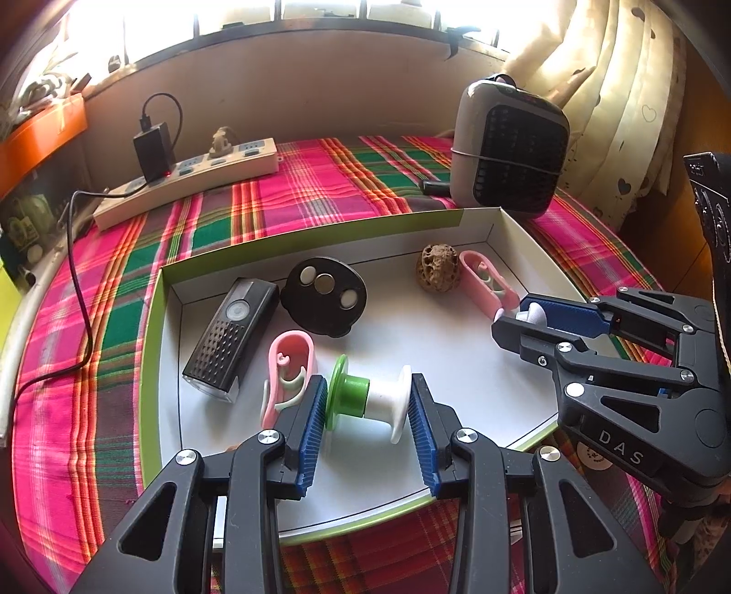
The grey fan heater at (511,141) is at a depth of 182 mm.
The black charger at (155,152) appears at a camera distance of 217 mm.
Along the optical axis, the brown walnut-like ball at (438,266) is offset behind the green-and-white spool at (365,395) by 56 mm.
From pixel (228,439) to the black charger at (155,152) it is 317 mm.
The distance separating the brown walnut-like ball at (438,266) and the black bike light at (228,338) is roughly 118 mm.
How much farther pixel (422,337) is than pixel (228,439) from the camera: 43 mm.
